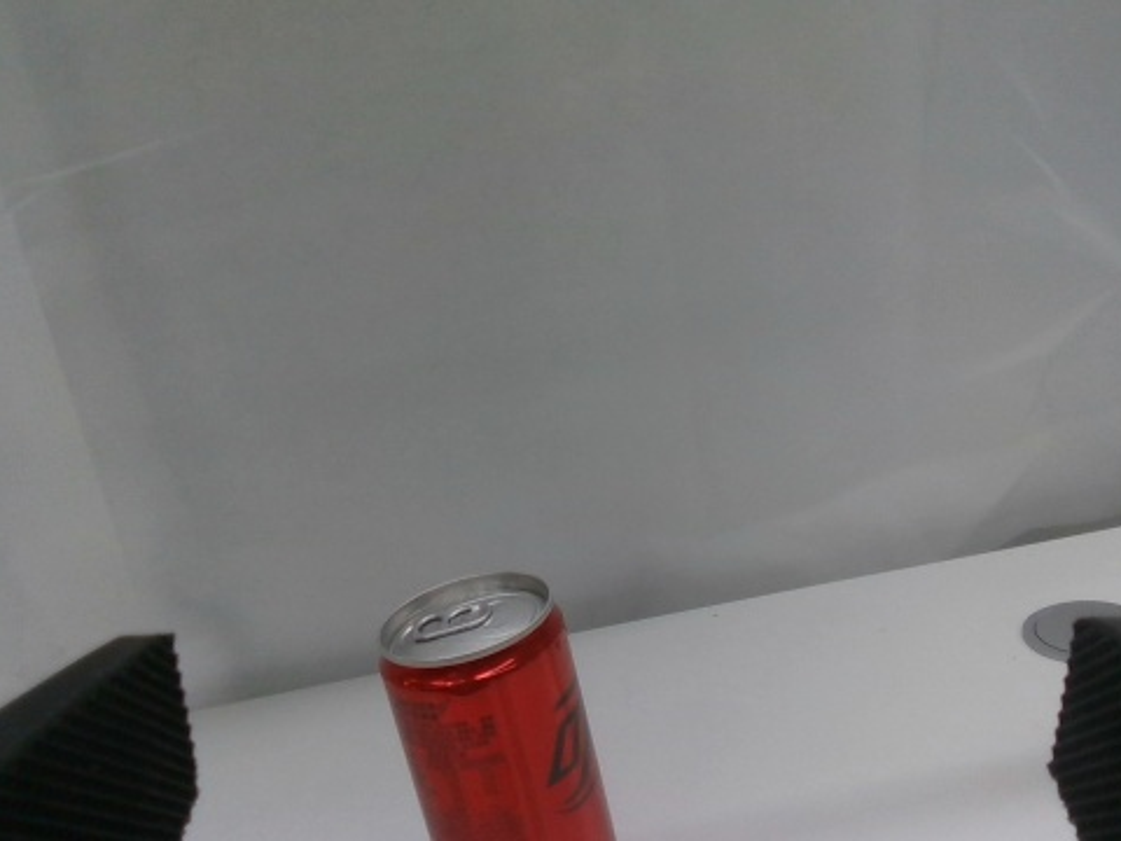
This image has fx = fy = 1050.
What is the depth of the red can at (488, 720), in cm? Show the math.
Physical size ≈ 5.5 cm
Opposite edges: (401, 741), (583, 699)
Apparent size = sqrt((583 - 401)^2 + (741 - 699)^2) = 187 px
Depth = focal length * physical size / apparent size = 1050 * 5.5 / 187 = 30.9 cm
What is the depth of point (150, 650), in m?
0.11
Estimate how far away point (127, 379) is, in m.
0.58
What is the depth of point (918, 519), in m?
0.64
